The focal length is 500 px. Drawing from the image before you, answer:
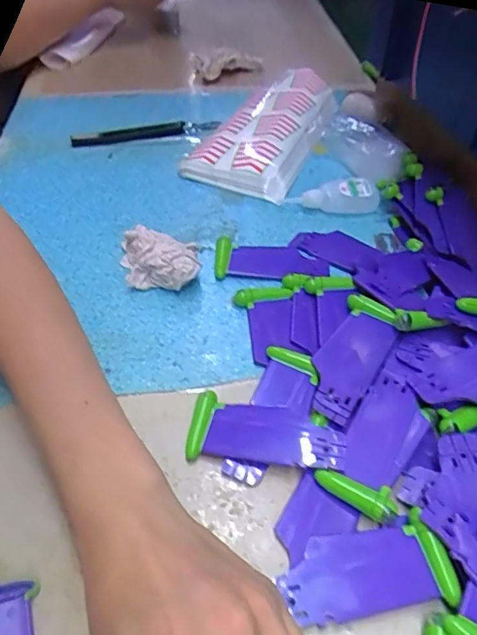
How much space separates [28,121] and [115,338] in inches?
12.77

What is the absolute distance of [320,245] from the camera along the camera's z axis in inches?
16.55

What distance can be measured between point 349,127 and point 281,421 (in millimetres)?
347

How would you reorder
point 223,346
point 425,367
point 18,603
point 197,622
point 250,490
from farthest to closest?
point 223,346
point 425,367
point 250,490
point 18,603
point 197,622

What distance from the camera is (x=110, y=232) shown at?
421 mm

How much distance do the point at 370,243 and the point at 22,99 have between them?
1.374 ft

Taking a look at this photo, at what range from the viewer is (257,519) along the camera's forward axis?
10.54 inches

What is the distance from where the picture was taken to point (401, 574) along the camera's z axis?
0.244 m

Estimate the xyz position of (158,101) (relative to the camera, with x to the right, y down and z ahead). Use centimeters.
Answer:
(-9.6, -25.7, 59.6)

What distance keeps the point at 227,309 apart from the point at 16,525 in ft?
0.624

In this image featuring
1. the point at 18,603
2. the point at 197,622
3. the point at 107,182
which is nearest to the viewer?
the point at 197,622

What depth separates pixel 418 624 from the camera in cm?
23.4

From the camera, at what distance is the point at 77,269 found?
1.281 feet

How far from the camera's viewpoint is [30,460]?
0.933ft

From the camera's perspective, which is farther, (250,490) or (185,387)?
(185,387)

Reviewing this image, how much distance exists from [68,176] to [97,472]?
32.9cm

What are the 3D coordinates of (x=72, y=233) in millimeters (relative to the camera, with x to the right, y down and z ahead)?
(-140, -71, 421)

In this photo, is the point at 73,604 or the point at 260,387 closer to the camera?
the point at 73,604

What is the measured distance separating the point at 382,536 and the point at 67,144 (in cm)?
45.8

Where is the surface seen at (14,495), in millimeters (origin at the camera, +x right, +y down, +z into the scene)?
(-122, 97, 273)

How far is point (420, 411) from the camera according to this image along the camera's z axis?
294 mm

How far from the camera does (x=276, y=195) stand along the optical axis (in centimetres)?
45.0

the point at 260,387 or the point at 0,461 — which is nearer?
the point at 0,461
